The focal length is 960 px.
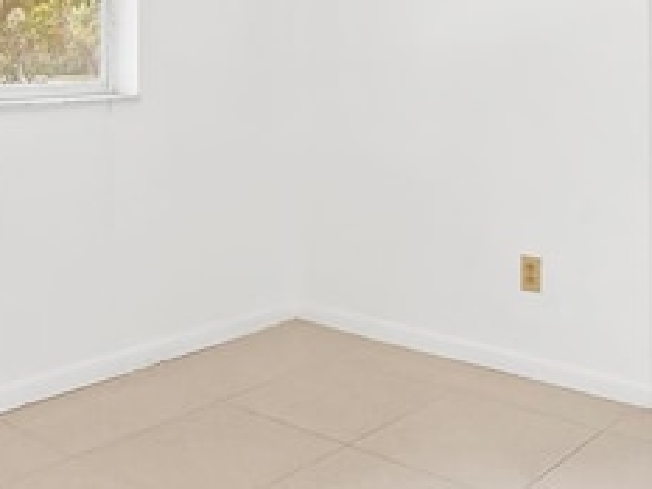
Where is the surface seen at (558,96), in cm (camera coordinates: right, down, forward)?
(71, -45, 283)

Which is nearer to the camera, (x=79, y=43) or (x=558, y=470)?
(x=558, y=470)

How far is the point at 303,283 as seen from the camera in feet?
12.0

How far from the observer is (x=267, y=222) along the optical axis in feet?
11.6

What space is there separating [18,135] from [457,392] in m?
1.49

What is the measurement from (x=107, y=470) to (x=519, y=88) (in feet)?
5.25

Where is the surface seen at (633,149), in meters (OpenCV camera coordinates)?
(0.89, -0.27, 2.68)

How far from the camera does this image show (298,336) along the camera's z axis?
3489 millimetres

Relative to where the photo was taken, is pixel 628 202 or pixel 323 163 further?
pixel 323 163

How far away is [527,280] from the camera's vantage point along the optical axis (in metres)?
3.01

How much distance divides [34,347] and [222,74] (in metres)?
1.09

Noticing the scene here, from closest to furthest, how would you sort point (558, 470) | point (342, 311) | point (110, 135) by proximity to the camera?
1. point (558, 470)
2. point (110, 135)
3. point (342, 311)

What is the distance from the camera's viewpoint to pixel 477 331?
3.17 meters

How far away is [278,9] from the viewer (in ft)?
11.3

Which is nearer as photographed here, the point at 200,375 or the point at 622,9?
the point at 622,9

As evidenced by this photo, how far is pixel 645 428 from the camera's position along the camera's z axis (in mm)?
2608

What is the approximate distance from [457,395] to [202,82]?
1337 millimetres

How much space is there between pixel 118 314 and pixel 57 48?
0.85m

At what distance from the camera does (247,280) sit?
3.51 metres

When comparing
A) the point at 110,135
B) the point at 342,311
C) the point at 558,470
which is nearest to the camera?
the point at 558,470

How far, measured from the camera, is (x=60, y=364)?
9.79 feet

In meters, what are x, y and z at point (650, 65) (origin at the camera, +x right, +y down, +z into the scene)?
(0.92, -0.51, 2.61)

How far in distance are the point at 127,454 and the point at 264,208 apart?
1217 mm
